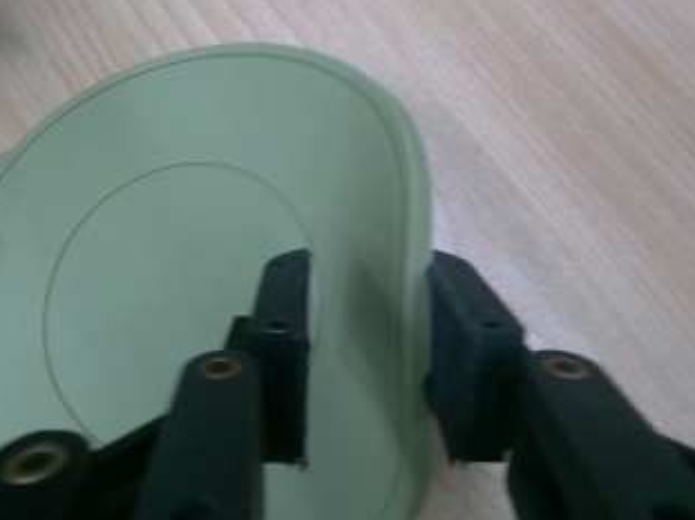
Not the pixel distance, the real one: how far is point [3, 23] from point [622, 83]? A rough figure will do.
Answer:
around 9 inches
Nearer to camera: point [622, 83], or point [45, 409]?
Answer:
point [45, 409]
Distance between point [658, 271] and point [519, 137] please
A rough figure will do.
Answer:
around 2 inches
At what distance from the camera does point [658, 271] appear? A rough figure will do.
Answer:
around 5 inches
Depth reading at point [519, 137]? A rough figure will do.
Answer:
around 6 inches
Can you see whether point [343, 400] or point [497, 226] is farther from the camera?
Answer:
point [497, 226]
